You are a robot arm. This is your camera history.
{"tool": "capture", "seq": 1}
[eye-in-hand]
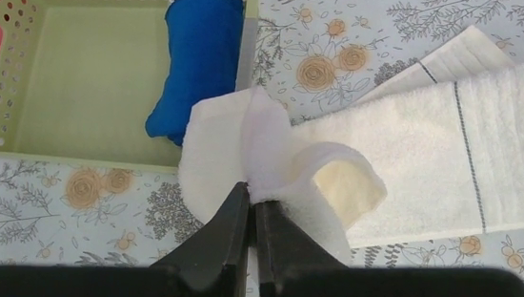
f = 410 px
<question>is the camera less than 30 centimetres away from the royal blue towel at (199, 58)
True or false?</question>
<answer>False.</answer>
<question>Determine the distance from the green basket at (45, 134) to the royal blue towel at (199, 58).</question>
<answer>21.4 centimetres.</answer>
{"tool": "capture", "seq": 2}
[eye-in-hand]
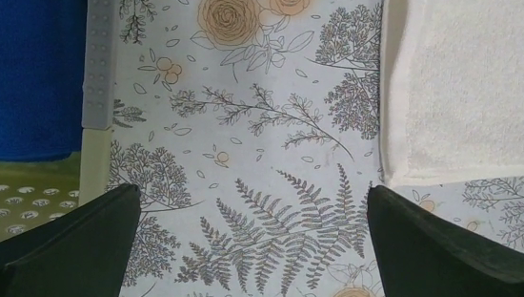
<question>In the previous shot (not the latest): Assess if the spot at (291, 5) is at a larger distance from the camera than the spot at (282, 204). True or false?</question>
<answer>True.</answer>
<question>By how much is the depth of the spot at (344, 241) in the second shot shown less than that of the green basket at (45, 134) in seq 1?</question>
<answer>15.3 centimetres.</answer>
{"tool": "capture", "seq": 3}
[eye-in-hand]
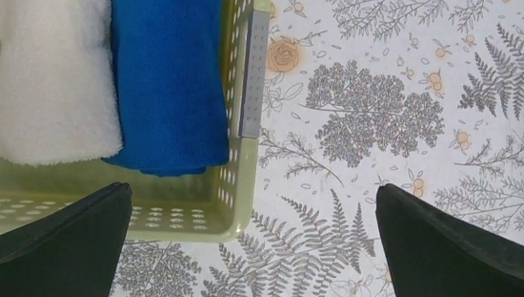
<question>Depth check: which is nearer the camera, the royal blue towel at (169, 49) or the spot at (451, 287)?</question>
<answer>The spot at (451, 287).</answer>
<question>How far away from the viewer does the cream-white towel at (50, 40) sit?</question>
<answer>24.4 centimetres.</answer>
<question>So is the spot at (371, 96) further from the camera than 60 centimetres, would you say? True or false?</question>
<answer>False.</answer>
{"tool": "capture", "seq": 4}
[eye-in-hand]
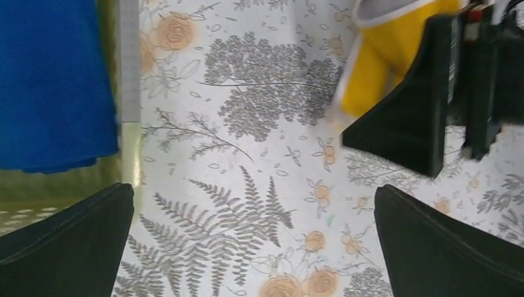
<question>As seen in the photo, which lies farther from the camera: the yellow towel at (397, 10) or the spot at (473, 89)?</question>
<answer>The yellow towel at (397, 10).</answer>
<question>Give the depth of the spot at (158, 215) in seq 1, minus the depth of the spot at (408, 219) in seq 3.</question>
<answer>30.4 centimetres.</answer>
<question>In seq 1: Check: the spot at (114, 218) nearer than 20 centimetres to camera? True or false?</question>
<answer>False.</answer>
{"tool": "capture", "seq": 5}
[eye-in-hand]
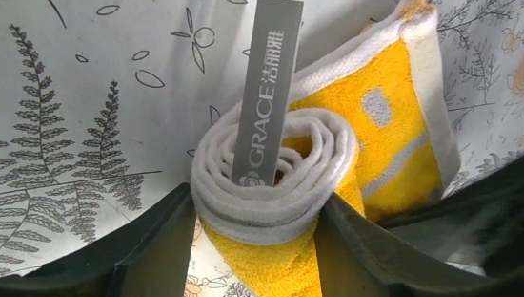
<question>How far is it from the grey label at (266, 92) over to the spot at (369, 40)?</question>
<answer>4.5 centimetres.</answer>
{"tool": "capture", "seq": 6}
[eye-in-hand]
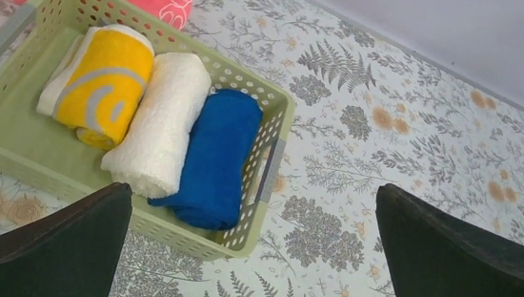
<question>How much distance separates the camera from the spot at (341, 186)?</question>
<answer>57.9 centimetres.</answer>
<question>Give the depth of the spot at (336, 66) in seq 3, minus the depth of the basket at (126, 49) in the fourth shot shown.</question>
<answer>11.7 centimetres.</answer>
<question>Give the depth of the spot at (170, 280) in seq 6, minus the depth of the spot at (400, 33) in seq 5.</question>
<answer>28.8 centimetres.</answer>
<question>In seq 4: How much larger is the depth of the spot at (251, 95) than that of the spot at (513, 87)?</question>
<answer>10.0 centimetres.</answer>
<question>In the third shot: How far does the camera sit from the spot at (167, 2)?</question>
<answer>25.6 centimetres.</answer>
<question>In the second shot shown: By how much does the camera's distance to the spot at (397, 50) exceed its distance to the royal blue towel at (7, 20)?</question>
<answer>8.4 centimetres.</answer>
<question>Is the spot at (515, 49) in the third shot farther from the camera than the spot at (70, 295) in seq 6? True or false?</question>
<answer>True.</answer>
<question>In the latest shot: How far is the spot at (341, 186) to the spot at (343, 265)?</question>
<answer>10.9 centimetres.</answer>
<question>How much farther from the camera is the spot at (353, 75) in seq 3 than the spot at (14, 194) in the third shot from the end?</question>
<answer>6.3 centimetres.</answer>
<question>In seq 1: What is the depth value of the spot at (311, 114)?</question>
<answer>42.1 centimetres.</answer>
